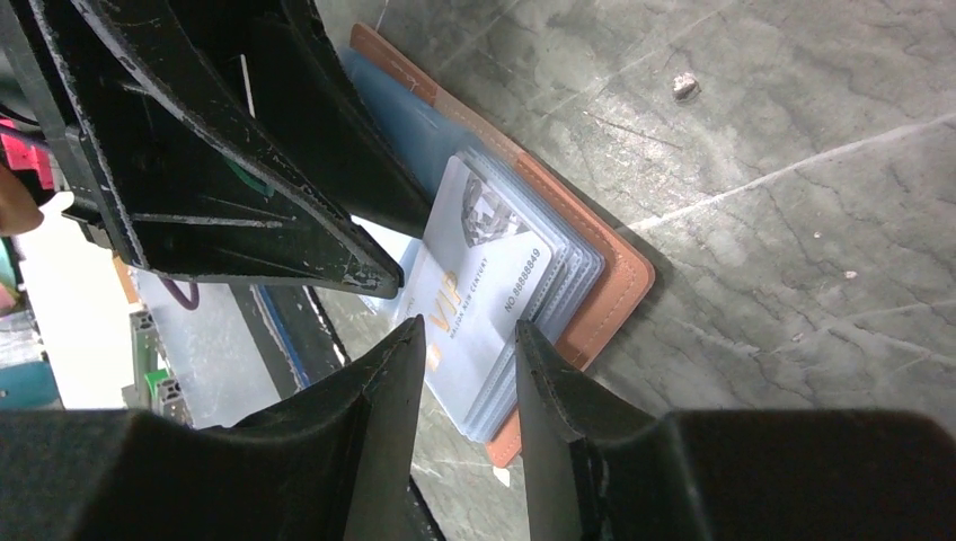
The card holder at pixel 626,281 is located 4.9 cm from the end effector's fingertips.
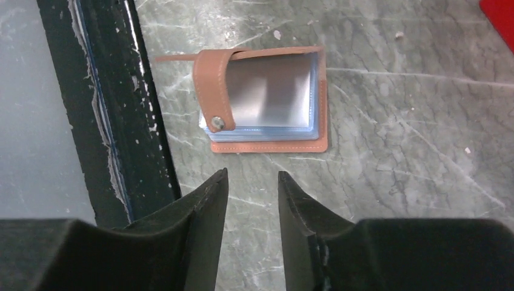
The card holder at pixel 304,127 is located 8.1 cm from the end effector's fingertips.
